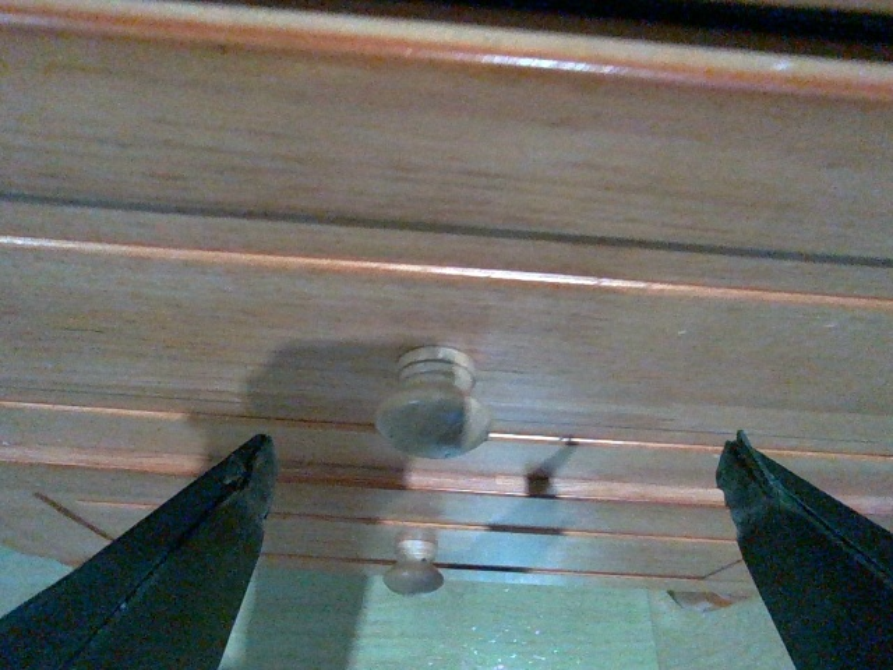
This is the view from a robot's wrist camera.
For someone behind the camera facing the same way, is the drawer located at 670,321 on their left-hand side?
[a] no
[b] yes

[a] no

To make the centring error on the drawer located at 670,321 worse, should the camera be rotated right or left?
[a] left
[b] right

[a] left

